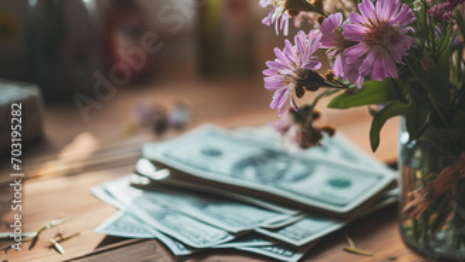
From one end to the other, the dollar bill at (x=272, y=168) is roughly 170 mm.
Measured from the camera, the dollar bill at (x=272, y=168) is 750 mm away.
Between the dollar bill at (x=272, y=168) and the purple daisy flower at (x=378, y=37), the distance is 212 mm.
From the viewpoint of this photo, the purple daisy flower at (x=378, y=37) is 571 mm away.
